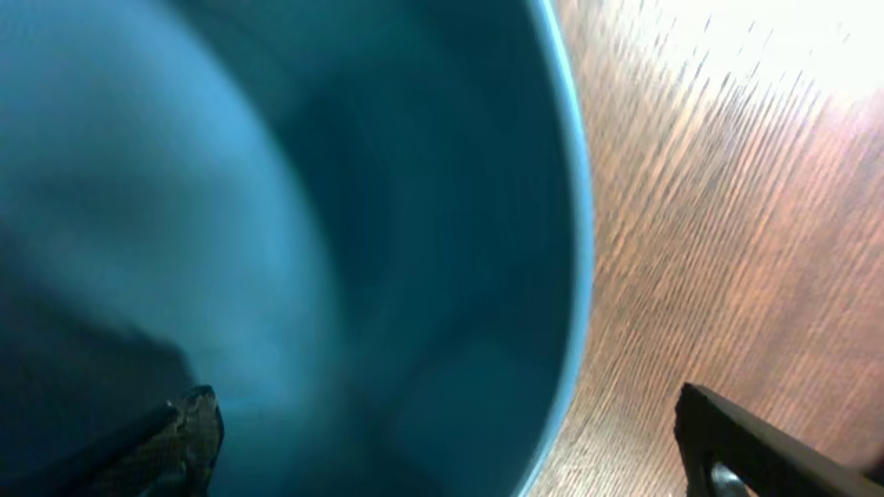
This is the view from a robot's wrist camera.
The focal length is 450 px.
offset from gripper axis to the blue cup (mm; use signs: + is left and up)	(33, 32)
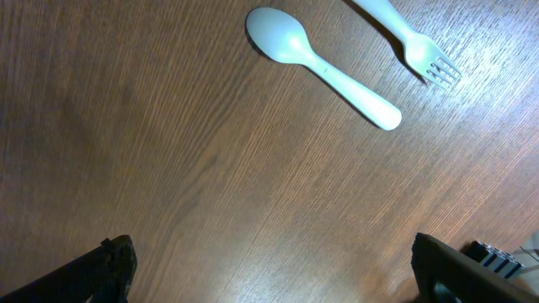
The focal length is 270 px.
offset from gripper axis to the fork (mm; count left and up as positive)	(-133, 46)
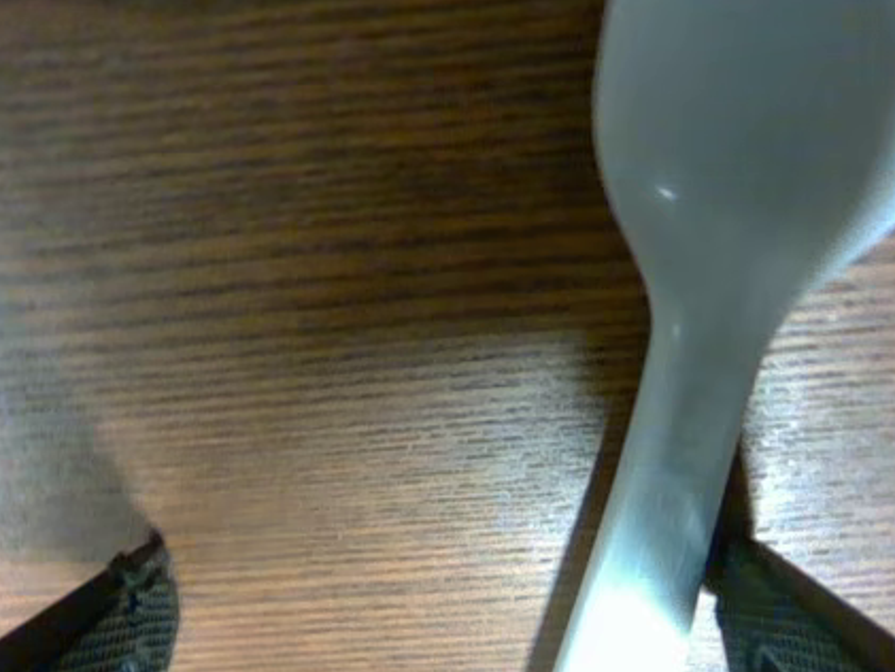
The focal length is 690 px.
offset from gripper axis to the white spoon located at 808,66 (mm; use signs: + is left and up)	(-32, 67)
